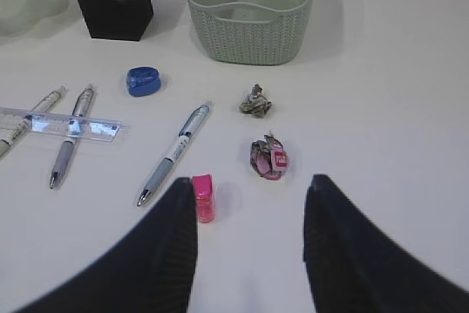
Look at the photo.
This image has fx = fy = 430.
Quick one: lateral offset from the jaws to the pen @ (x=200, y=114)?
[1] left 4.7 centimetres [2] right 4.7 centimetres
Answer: 1
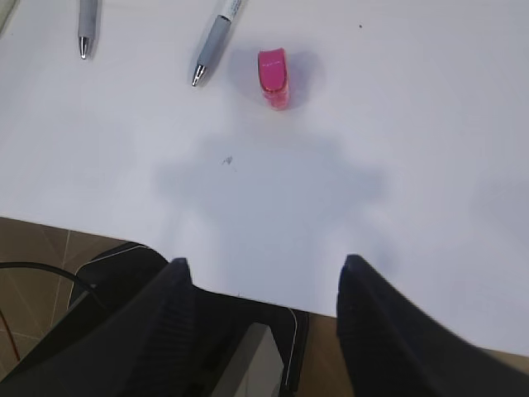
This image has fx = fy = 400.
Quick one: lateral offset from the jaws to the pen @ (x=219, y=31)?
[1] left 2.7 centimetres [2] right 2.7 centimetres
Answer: 1
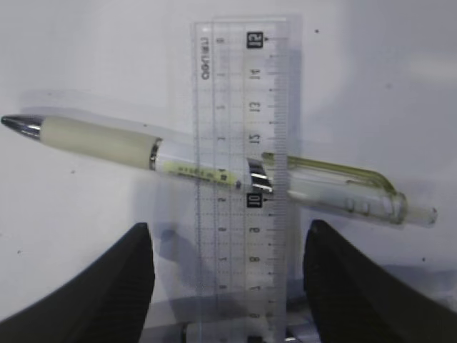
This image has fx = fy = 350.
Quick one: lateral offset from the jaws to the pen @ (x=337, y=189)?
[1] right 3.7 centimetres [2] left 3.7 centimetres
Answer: 1
